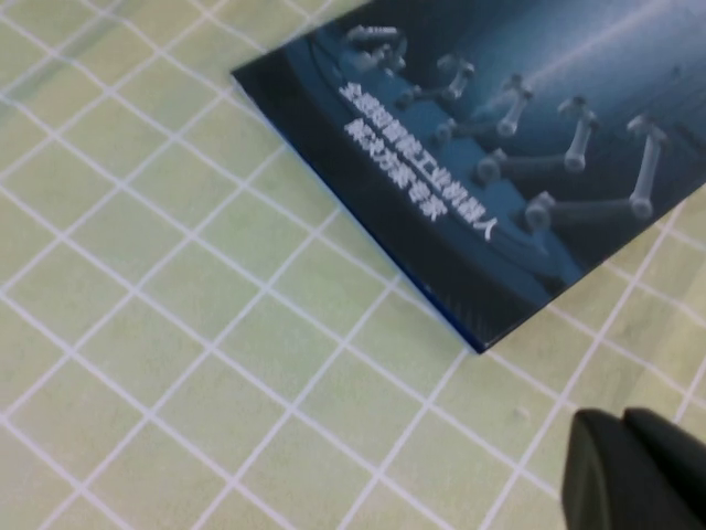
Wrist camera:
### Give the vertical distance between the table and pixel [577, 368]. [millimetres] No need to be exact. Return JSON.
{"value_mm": 0}

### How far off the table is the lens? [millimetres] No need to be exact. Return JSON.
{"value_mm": 300}

